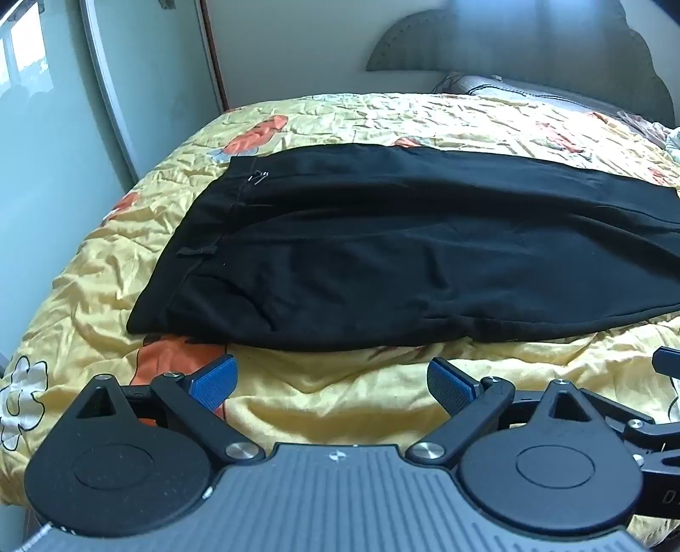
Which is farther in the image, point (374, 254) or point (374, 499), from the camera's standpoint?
point (374, 254)

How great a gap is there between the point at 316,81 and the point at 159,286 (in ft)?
4.630

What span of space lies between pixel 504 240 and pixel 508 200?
0.050m

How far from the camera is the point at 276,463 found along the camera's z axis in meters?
0.058

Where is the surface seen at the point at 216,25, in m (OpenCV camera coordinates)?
(-0.573, -1.236, 1.043)

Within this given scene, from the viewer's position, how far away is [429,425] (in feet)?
0.485

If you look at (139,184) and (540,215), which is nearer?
(540,215)

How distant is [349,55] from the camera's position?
1.168 m

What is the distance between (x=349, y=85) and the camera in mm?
1279

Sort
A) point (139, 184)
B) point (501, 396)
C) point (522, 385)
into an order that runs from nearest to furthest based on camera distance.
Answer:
point (501, 396), point (522, 385), point (139, 184)

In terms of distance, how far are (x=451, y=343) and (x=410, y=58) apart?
1448 mm

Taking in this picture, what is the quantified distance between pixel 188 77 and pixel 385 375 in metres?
1.415

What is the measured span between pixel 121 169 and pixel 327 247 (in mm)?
898

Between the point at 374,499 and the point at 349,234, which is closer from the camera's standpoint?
the point at 374,499

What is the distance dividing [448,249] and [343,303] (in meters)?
0.103

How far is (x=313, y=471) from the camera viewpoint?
56 mm

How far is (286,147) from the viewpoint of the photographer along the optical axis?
445mm

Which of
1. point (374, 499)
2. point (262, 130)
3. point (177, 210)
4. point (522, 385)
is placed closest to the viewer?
point (374, 499)

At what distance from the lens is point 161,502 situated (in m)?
0.041

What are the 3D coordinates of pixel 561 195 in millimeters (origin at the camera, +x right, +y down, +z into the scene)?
(251, -102, 280)

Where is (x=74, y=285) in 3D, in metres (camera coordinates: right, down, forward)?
(-0.279, -0.001, 0.252)

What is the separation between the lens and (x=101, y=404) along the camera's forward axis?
0.246ft

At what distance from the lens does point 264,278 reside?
0.795 feet
